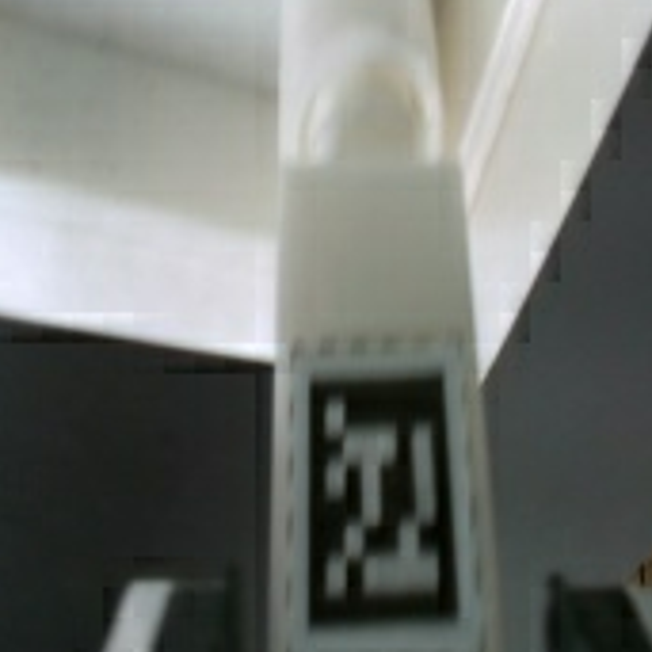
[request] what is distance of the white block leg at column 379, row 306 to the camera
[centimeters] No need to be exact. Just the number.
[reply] 9
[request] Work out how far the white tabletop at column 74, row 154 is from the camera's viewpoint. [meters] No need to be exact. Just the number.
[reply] 0.13
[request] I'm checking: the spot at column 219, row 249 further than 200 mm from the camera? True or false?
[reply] False.
